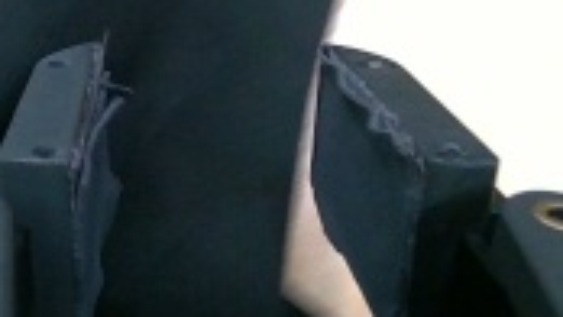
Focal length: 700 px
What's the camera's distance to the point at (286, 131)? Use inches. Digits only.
5.1
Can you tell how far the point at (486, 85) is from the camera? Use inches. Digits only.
5.6
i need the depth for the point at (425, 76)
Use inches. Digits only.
5.6
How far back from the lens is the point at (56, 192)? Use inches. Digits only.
2.9
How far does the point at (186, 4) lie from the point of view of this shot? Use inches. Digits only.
5.5
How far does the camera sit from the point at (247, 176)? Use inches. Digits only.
5.0
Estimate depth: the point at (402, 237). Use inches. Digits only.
3.3
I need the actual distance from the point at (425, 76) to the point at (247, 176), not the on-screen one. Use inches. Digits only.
1.6
